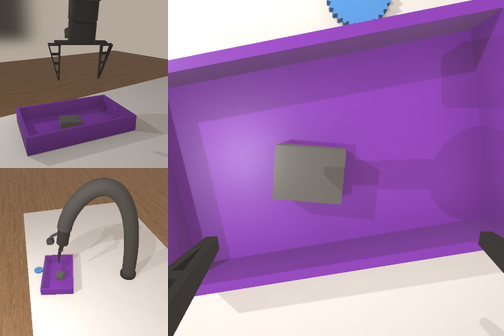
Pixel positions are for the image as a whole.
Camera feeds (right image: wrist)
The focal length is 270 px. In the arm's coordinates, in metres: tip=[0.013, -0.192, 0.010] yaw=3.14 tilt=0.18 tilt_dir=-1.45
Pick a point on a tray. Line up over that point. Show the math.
Tray: at (355, 94)
Going straight down, the gripper lands at: (336, 182)
Error right in the image ≈ 0.017 m
Error up in the image ≈ 0.067 m
Image right, in the arm's axes = (cos(yaw), sin(yaw)) = (cos(3.14), sin(3.14)) = (-1.000, 0.002)
Image up, in the arm's axes = (-sin(yaw), cos(yaw)) = (-0.002, -1.000)
Move = error right × image right + error up × image up = 0.017 × (-1.000, 0.002) + 0.067 × (-0.002, -1.000) = (-0.017, -0.067) m
Goal = tip + move = (0.013, -0.192) + (-0.017, -0.067) = (-0.004, -0.259) m
Length of the move = √((-0.017)² + (-0.067)²) = 0.069 m
Lined up to begin with (within 0.02 m)? 0.069 ≥ 0.02, so no
